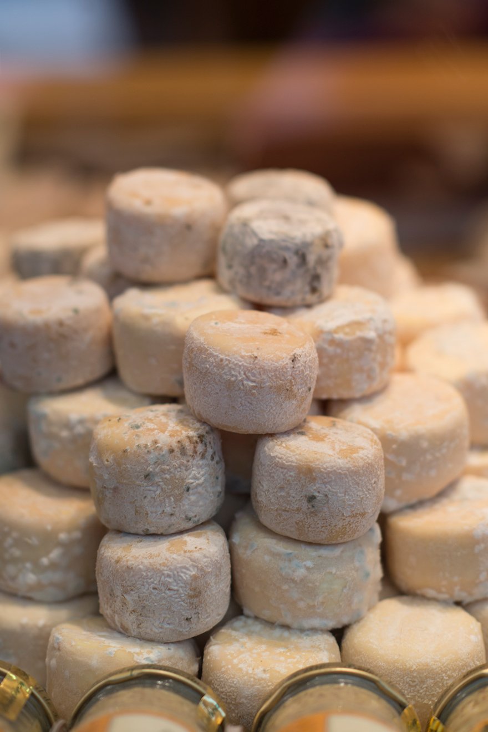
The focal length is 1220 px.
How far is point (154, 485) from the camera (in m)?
0.476
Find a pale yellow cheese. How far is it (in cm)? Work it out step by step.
Pixel: (102, 658)
Opposite edges: (47, 665), (194, 645)
Size in the image = sqrt((194 - 47)^2 + (665 - 645)^2) = 148 px
Physical size: about 5.9 cm
Depth = focal length * physical size / size in the image = 1220 * 5.9 / 148 = 48.6 cm
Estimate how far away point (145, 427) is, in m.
0.484
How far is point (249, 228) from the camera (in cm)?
53.0
